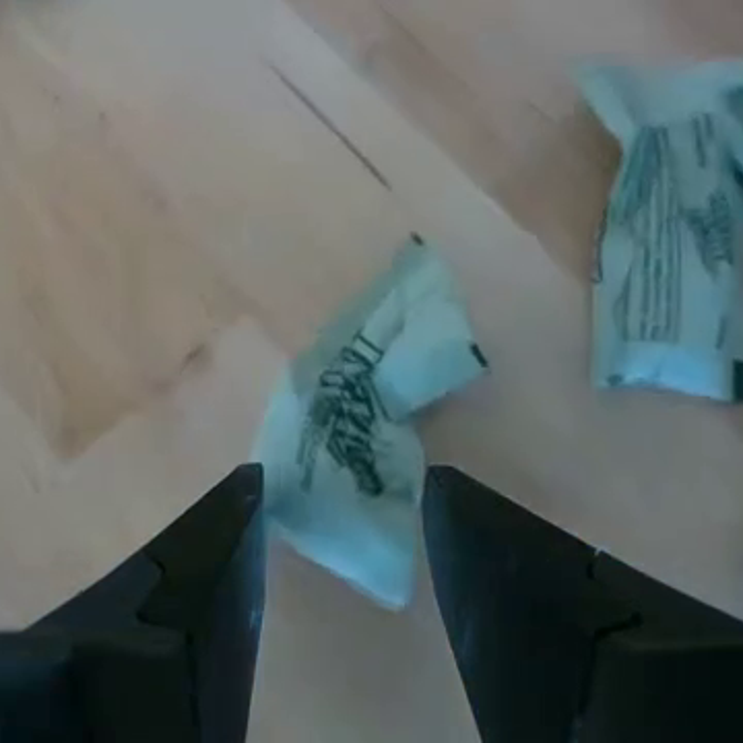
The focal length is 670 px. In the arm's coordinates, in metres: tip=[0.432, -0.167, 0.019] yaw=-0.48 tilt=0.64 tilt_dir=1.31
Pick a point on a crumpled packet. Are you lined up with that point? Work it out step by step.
Crumpled packet: pixel (362, 422)
Where the gripper would land if lowered straight down: (348, 494)
Offset right in the image ~ 0.003 m
Offset up in the image ~ 0.010 m
Image right, in the arm's axes = (cos(yaw), sin(yaw)) = (cos(-0.48), sin(-0.48)) = (0.887, -0.462)
Image up, in the arm's axes = (-sin(yaw), cos(yaw)) = (0.462, 0.887)
Move = offset right * image right + offset up * image up = 0.003 * (0.887, -0.462) + 0.010 * (0.462, 0.887) = (0.007, 0.007) m
Goal = tip + move = (0.432, -0.167) + (0.007, 0.007) = (0.439, -0.160) m
Distance to move = sqrt(0.007**2 + 0.007**2) = 0.010 m
Lined up (within 0.02 m)? 0.010 < 0.02, so yes
